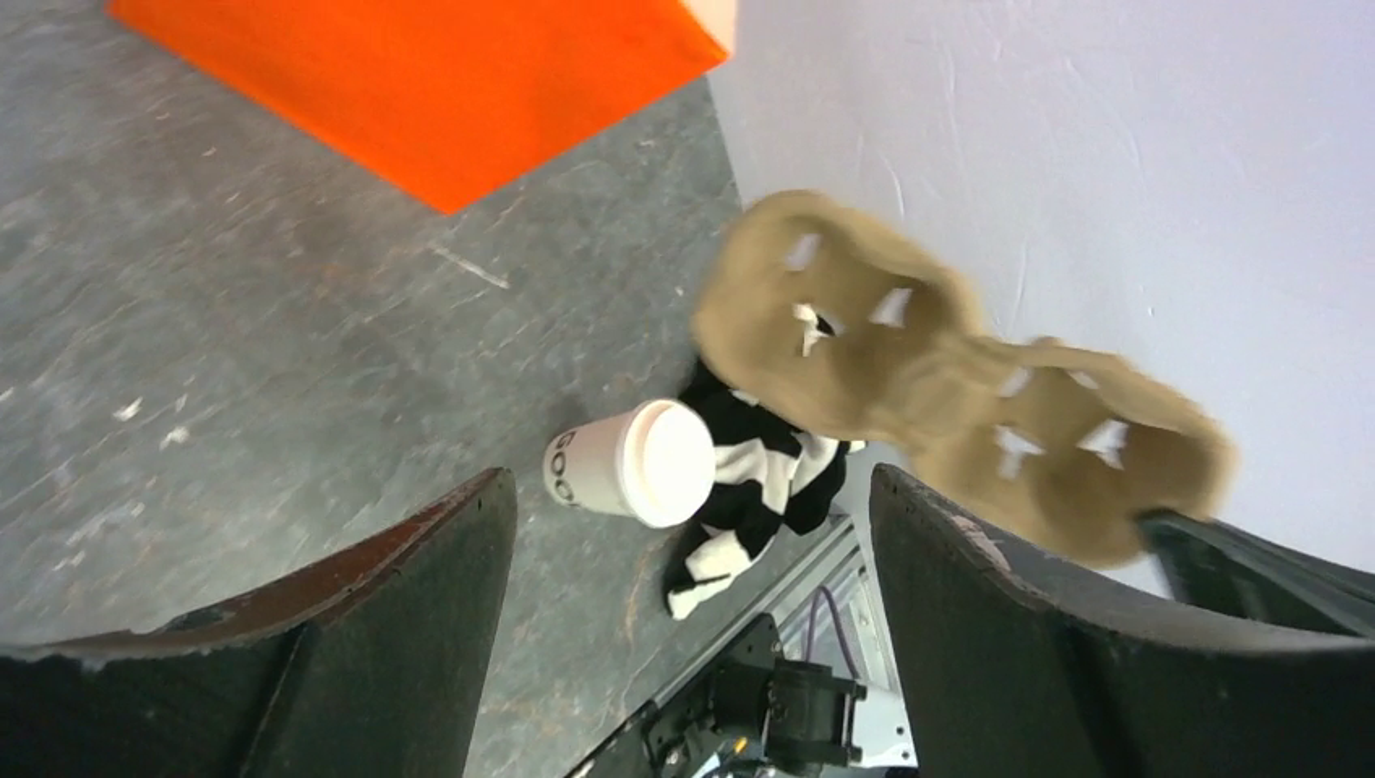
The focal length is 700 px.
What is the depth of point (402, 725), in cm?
9.0
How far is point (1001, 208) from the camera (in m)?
0.680
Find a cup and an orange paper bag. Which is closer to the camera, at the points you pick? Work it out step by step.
Cup: pixel (628, 462), depth ≈ 46.9 cm
Orange paper bag: pixel (451, 88), depth ≈ 38.9 cm
Depths: 38.9 < 46.9
Answer: orange paper bag
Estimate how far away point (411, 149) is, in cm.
44.7
